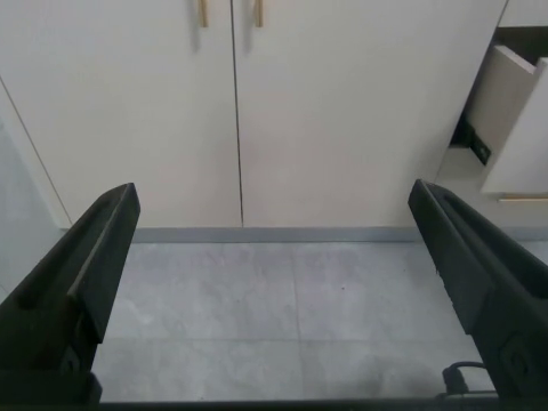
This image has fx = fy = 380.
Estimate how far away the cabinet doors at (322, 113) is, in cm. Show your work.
Actual size ≈ 41.2 cm
Edge pixels: (238, 113), (458, 113)
Size in pixels = 458 - 238 = 220 px
Distance = focal length × actual size / size in pixels = 380 × 41.2 / 220 = 71.2 cm
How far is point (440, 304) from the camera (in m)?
0.886
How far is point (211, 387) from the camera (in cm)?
76.7
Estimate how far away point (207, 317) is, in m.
0.883
